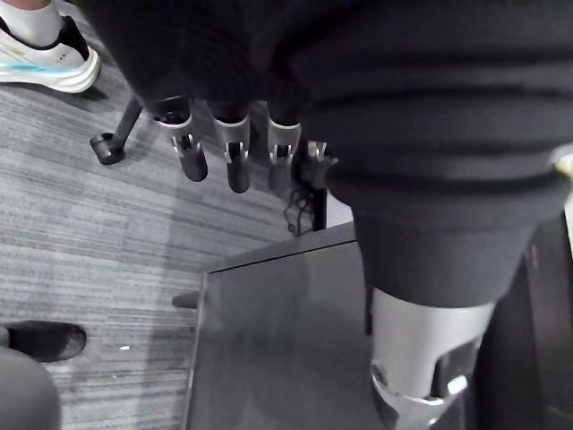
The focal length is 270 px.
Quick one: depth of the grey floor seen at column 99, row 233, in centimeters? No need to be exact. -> 55 centimeters
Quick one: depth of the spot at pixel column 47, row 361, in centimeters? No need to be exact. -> 46 centimeters
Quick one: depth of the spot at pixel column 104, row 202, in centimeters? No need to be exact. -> 56 centimeters
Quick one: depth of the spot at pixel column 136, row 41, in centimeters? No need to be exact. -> 6 centimeters
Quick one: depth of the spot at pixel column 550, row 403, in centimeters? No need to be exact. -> 14 centimeters
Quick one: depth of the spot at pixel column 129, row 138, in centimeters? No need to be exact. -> 61 centimeters
